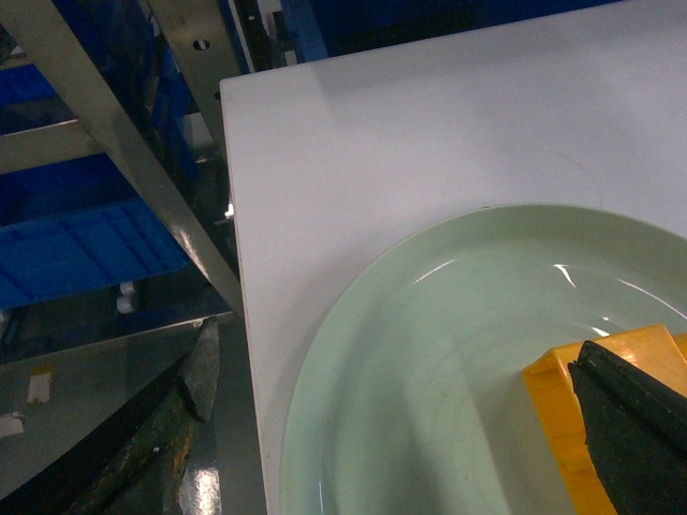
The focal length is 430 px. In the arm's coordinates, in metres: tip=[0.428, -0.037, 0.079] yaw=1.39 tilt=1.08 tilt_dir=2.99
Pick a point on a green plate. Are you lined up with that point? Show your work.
Green plate: pixel (429, 355)
Where the gripper would land if lowered vertically: (392, 419)
Offset right in the image ≈ 0.015 m
Offset up in the image ≈ 0.023 m
Image right, in the arm's axes = (cos(yaw), sin(yaw)) = (cos(1.39), sin(1.39)) = (0.180, 0.984)
Image up, in the arm's axes = (-sin(yaw), cos(yaw)) = (-0.984, 0.180)
Move = offset right × image right + offset up × image up = 0.015 × (0.180, 0.984) + 0.023 × (-0.984, 0.180) = (-0.020, 0.019) m
New position = tip + move = (0.428, -0.037) + (-0.020, 0.019) = (0.408, -0.018) m
Distance to move = √((-0.020)² + 0.019²) = 0.028 m
Lined up (within 0.02 m)? 0.028 ≥ 0.02, so no
